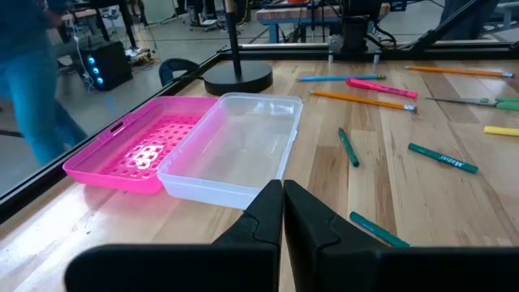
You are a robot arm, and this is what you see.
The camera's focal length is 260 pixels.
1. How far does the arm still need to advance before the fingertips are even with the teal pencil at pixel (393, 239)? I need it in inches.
Around 3.5 in
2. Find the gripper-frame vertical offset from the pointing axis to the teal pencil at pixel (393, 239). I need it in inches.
3.8 in down
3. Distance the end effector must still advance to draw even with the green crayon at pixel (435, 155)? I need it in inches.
Around 7.6 in
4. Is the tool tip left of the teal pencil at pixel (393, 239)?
Yes
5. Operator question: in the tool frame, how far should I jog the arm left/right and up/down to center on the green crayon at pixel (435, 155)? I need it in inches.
7.7 in right, 2.3 in down
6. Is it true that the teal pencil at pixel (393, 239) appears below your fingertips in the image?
Yes
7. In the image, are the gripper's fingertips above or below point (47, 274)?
Above
